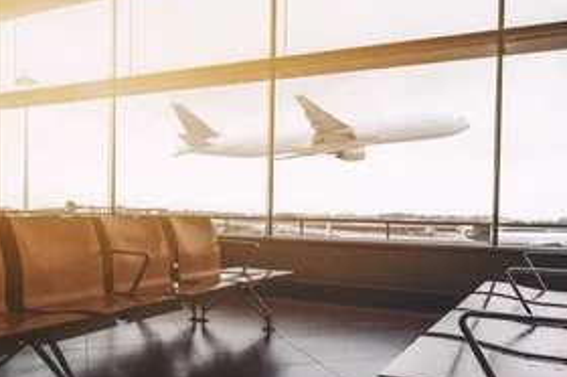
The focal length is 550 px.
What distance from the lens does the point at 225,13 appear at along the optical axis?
6463 millimetres

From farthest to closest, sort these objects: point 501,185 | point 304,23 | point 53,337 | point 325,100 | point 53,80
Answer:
point 325,100, point 53,80, point 304,23, point 501,185, point 53,337

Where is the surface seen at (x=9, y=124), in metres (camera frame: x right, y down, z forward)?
(-3.93, -0.90, 7.64)

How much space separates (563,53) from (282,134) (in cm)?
1486

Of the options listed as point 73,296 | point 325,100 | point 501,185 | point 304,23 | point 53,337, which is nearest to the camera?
point 53,337

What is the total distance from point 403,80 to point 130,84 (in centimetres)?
319

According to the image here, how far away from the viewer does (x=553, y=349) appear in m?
2.21

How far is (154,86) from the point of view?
6433mm

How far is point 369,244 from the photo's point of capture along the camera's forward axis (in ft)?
17.6

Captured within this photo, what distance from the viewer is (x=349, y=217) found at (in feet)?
29.1

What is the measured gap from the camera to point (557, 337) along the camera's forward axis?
2.45m

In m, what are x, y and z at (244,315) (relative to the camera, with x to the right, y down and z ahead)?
(-0.37, 1.15, 4.84)

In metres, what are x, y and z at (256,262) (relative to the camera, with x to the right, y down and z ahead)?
(-0.32, 0.84, 6.09)

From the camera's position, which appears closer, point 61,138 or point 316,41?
point 316,41

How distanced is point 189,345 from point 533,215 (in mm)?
3515

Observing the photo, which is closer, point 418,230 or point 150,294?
point 150,294

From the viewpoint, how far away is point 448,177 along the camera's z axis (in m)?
6.60

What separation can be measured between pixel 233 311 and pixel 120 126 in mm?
2951

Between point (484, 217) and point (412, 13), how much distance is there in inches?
81.8

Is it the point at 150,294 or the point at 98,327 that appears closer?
the point at 98,327

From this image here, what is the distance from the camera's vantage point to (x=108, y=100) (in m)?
6.83

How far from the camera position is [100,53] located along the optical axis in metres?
6.87

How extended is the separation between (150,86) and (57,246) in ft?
12.1
